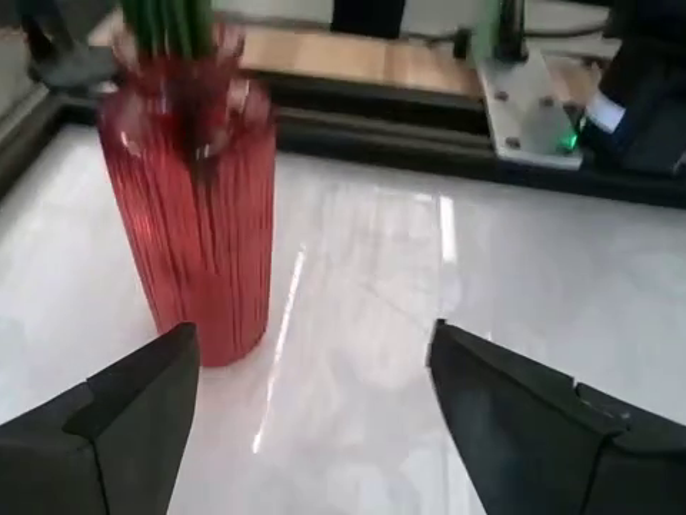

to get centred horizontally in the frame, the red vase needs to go right.
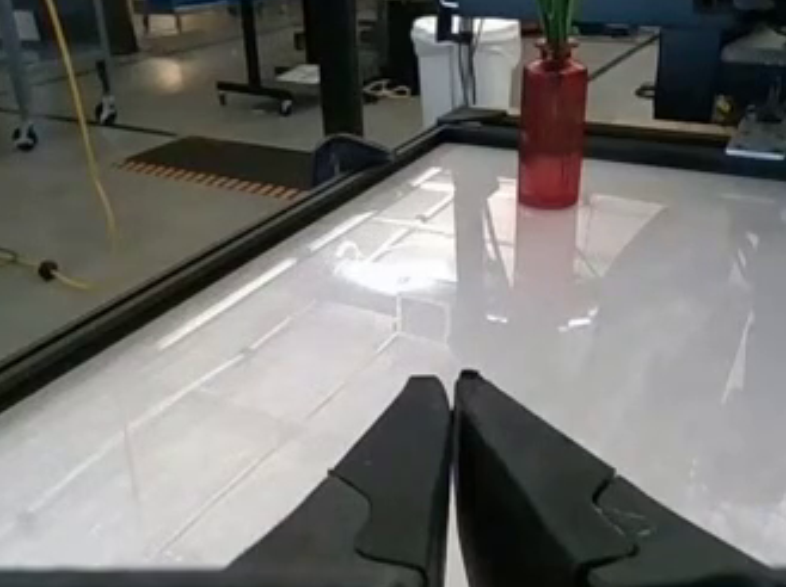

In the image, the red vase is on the right.
